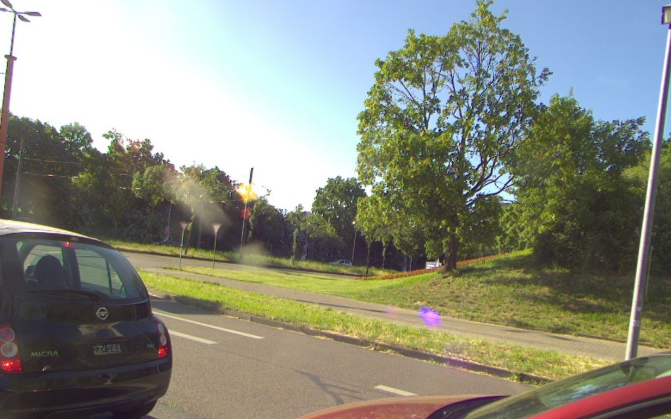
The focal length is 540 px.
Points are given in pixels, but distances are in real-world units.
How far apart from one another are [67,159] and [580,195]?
200ft

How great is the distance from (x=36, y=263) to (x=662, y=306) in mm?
17997

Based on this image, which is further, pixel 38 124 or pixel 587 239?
pixel 38 124

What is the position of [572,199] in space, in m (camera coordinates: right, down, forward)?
(9.91, -0.37, 23.01)

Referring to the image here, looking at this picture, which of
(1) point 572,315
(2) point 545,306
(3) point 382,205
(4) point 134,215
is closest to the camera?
(1) point 572,315

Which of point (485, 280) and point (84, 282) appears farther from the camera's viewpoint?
point (485, 280)

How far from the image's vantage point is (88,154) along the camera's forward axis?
7802 cm

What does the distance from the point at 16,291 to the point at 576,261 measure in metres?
20.5

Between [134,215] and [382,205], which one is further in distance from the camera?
[134,215]

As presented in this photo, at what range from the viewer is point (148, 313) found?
4245mm

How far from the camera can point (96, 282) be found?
3.91m

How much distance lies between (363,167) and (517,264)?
774 centimetres

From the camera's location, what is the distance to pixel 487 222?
20.9m

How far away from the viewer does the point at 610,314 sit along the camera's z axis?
16749 millimetres

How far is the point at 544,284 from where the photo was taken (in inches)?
797

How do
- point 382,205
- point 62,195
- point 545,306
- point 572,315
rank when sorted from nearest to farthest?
point 572,315
point 545,306
point 382,205
point 62,195

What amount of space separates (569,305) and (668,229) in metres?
4.69

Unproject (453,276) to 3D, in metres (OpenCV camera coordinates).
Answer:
(5.27, 2.90, 24.04)

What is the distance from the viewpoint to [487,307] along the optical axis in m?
19.0

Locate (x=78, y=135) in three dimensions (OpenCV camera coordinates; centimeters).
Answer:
(-3566, -983, 7444)

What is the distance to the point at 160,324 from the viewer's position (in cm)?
443

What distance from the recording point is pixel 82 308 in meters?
3.64

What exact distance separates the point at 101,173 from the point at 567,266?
65.6 m
